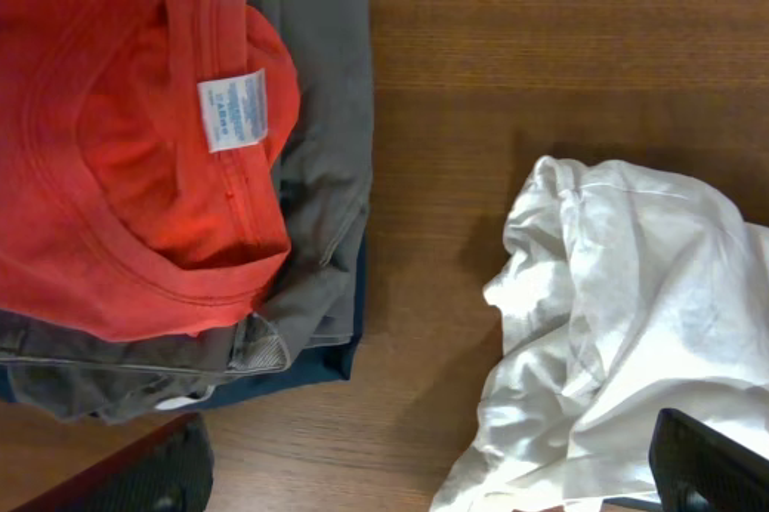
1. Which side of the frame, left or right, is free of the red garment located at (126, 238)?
right
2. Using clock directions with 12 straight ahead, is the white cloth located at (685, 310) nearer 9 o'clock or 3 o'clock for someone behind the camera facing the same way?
3 o'clock
